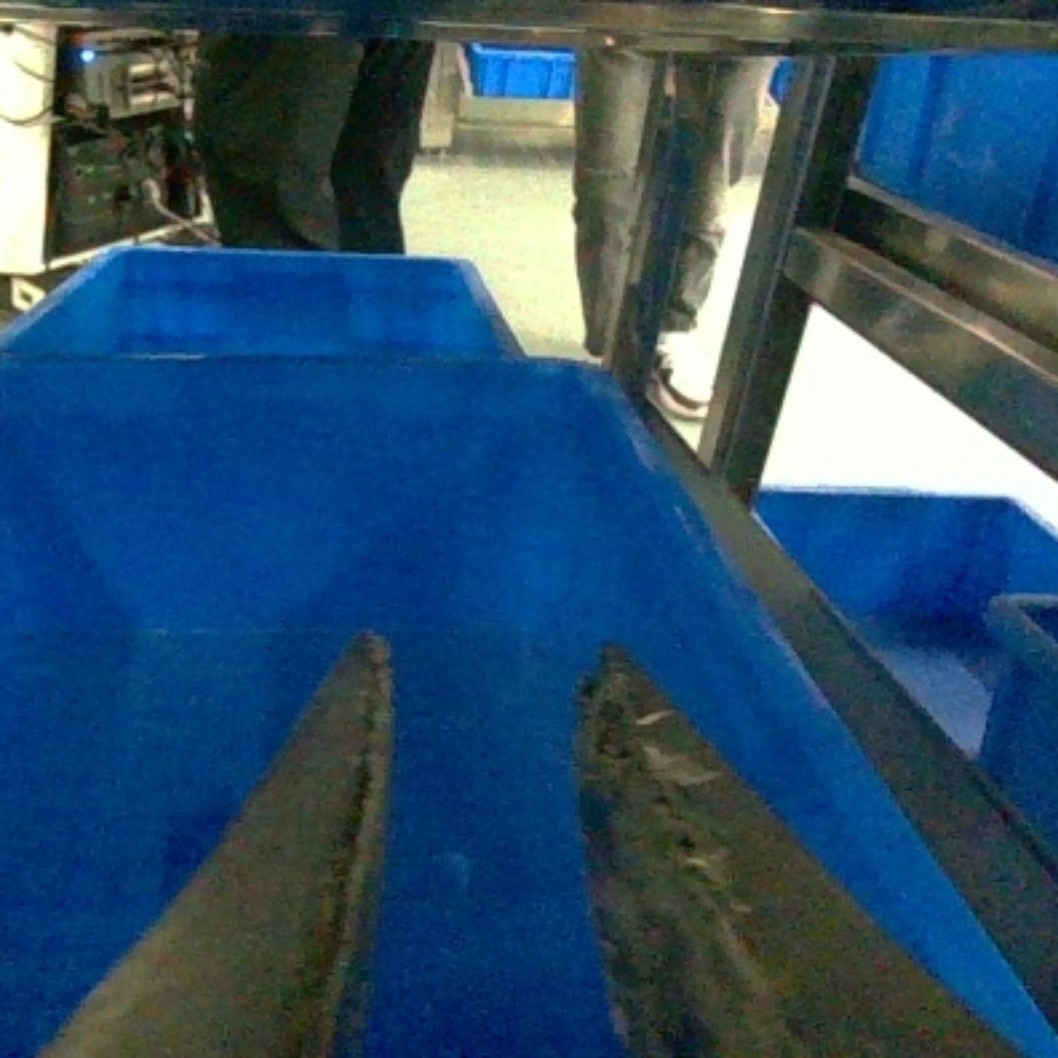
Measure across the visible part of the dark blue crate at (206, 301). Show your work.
Actual size ~ 33.3 cm
Endpoints: (49, 300), (493, 303)
Size in pixels = sqrt((493 - 49)**2 + (303 - 300)**2) = 444 px
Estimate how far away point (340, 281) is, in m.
0.993
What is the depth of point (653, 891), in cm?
8.1
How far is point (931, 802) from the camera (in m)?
0.480
